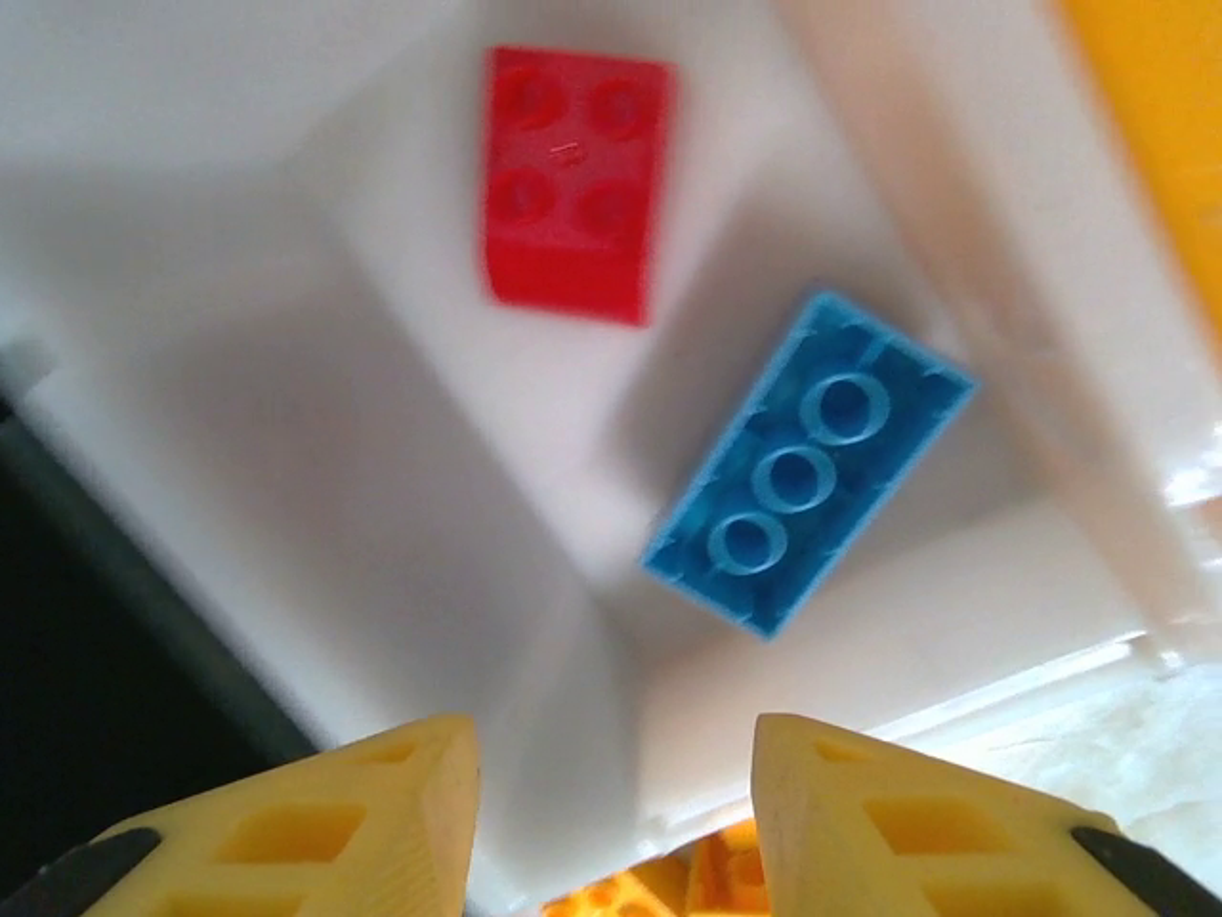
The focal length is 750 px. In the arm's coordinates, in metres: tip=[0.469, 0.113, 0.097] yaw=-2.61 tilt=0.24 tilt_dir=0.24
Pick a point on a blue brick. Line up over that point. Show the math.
Blue brick: pixel (850, 400)
Spot straight below the gripper: (684, 529)
Offset right in the picture: about 0.029 m
Offset up in the picture: about 0.028 m
Picture right, in the arm's axes = (cos(yaw), sin(yaw)) = (cos(-2.61), sin(-2.61)) = (-0.862, -0.507)
Picture up, in the arm's axes = (-sin(yaw), cos(yaw)) = (0.507, -0.862)
Move = offset right * picture right + offset up * picture up = 0.029 * (-0.862, -0.507) + 0.028 * (0.507, -0.862) = (-0.011, -0.039) m
Target = tip + move = (0.469, 0.113) + (-0.011, -0.039) = (0.458, 0.074) m
Distance to move = sqrt((-0.011)^2 + (-0.039)^2) = 0.041 m
Lined up to begin with (within 0.02 m)? 0.041 >= 0.02, so no
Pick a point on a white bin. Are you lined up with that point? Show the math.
White bin: pixel (401, 482)
Spot straight below the gripper: (684, 529)
Offset right in the picture: about -0.073 m
Offset up in the picture: about -0.005 m, after correcting for the viewing angle (in raw pixels, the point is above the landing spot)
Picture right, in the arm's axes = (cos(yaw), sin(yaw)) = (cos(-2.61), sin(-2.61)) = (-0.862, -0.507)
Picture up, in the arm's axes = (-sin(yaw), cos(yaw)) = (0.507, -0.862)
Move = offset right * picture right + offset up * picture up = -0.073 * (-0.862, -0.507) + (-0.005) * (0.507, -0.862) = (0.060, 0.041) m
Target = tip + move = (0.469, 0.113) + (0.060, 0.041) = (0.529, 0.154) m
Distance to move = sqrt(0.060^2 + 0.041^2) = 0.073 m
Lined up (within 0.02 m)? 0.073 >= 0.02, so no
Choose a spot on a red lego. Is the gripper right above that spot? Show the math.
Red lego: pixel (575, 119)
Spot straight below the gripper: (684, 529)
Offset right in the picture: about -0.021 m
Offset up in the picture: about 0.075 m
Picture right, in the arm's axes = (cos(yaw), sin(yaw)) = (cos(-2.61), sin(-2.61)) = (-0.862, -0.507)
Picture up, in the arm's axes = (-sin(yaw), cos(yaw)) = (0.507, -0.862)
Move = offset right * picture right + offset up * picture up = -0.021 * (-0.862, -0.507) + 0.075 * (0.507, -0.862) = (0.056, -0.054) m
Target = tip + move = (0.469, 0.113) + (0.056, -0.054) = (0.525, 0.059) m
Distance to move = sqrt(0.056^2 + (-0.054)^2) = 0.078 m
Lined up (within 0.02 m)? 0.078 >= 0.02, so no
